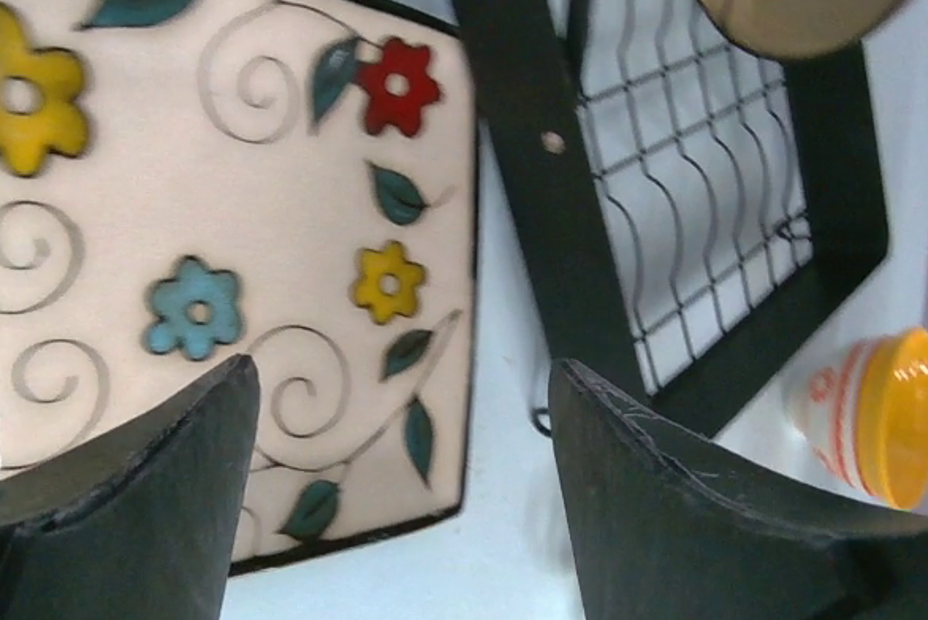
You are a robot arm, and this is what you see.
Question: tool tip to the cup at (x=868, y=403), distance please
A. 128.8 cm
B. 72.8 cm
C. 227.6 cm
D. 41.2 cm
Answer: D

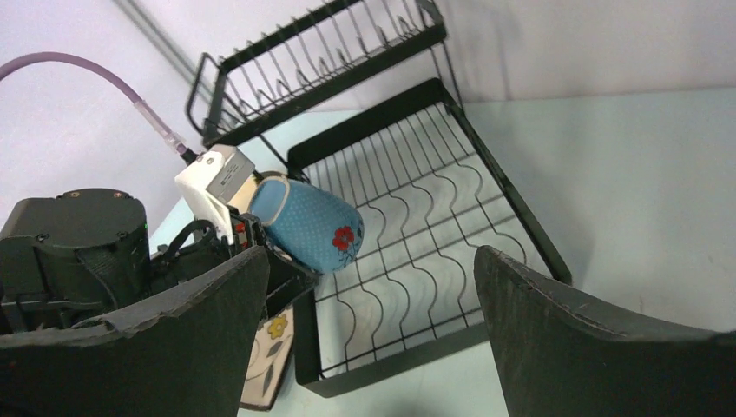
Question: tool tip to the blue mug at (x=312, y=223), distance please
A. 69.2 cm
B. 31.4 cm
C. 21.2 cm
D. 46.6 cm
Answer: C

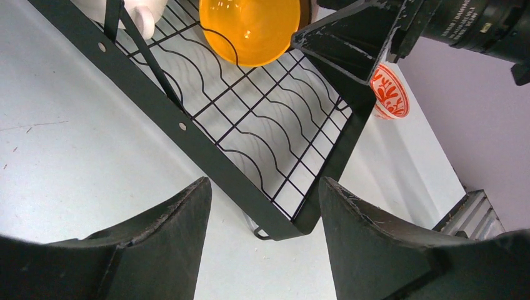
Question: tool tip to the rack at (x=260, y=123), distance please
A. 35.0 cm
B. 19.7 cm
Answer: B

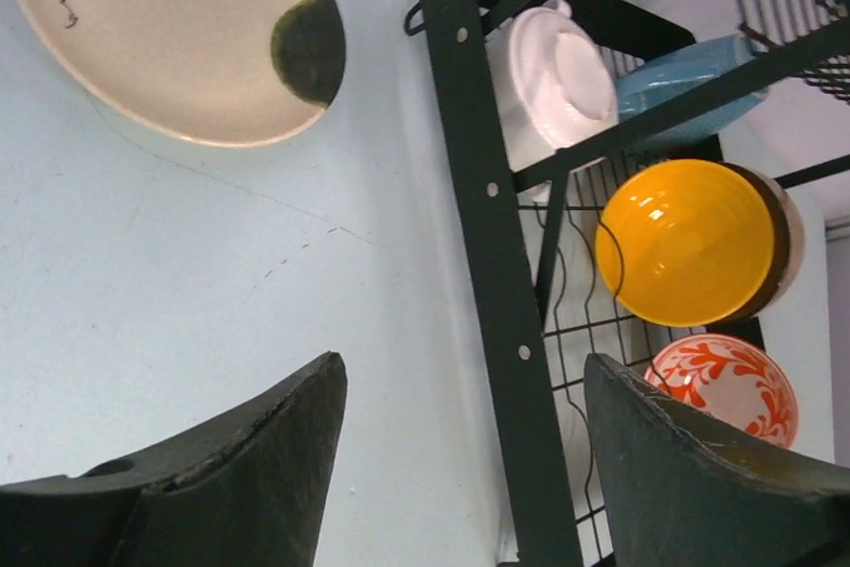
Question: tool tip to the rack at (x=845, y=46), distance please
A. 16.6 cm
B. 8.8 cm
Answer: A

